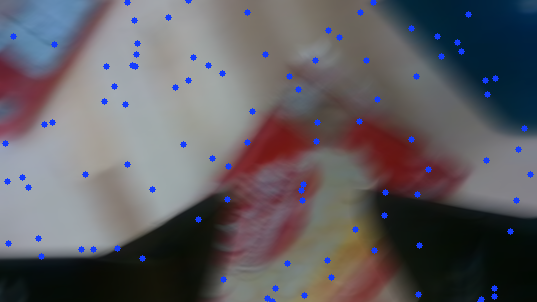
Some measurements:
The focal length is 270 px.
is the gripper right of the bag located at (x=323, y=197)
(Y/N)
N
